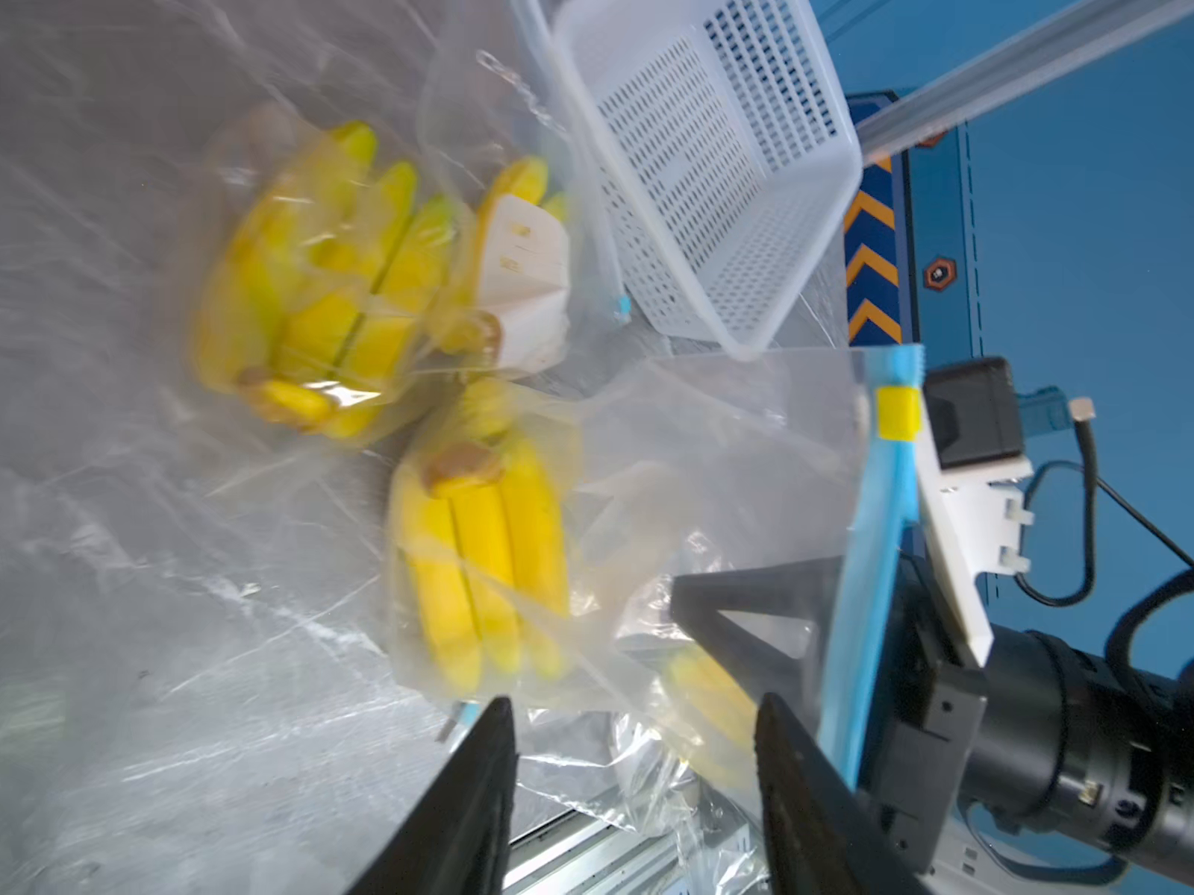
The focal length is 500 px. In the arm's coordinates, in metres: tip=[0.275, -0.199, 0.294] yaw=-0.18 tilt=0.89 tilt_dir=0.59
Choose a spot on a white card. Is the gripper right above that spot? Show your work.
White card: at (523, 270)
Where the gripper would land: (334, 566)
Error right in the picture ≈ 0.052 m
Error up in the picture ≈ 0.146 m
Picture right, in the arm's axes = (cos(yaw), sin(yaw)) = (cos(-0.18), sin(-0.18)) = (0.984, -0.179)
Picture up, in the arm's axes = (-sin(yaw), cos(yaw)) = (0.179, 0.984)
Move = error right × picture right + error up × picture up = 0.052 × (0.984, -0.179) + 0.146 × (0.179, 0.984) = (0.077, 0.134) m
Goal = tip + move = (0.275, -0.199) + (0.077, 0.134) = (0.352, -0.065) m
Length of the move = √(0.077² + 0.134²) = 0.155 m
Lined up (within 0.02 m)? 0.155 ≥ 0.02, so no
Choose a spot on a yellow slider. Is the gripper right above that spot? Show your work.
Yellow slider: at (897, 412)
Where the gripper would land: (334, 566)
Error right in the picture ≈ 0.076 m
Error up in the picture ≈ 0.061 m
Picture right, in the arm's axes = (cos(yaw), sin(yaw)) = (cos(-0.18), sin(-0.18)) = (0.984, -0.179)
Picture up, in the arm's axes = (-sin(yaw), cos(yaw)) = (0.179, 0.984)
Move = error right × picture right + error up × picture up = 0.076 × (0.984, -0.179) + 0.061 × (0.179, 0.984) = (0.086, 0.046) m
Goal = tip + move = (0.275, -0.199) + (0.086, 0.046) = (0.361, -0.153) m
Length of the move = √(0.086² + 0.046²) = 0.098 m
Lined up (within 0.02 m)? 0.098 ≥ 0.02, so no
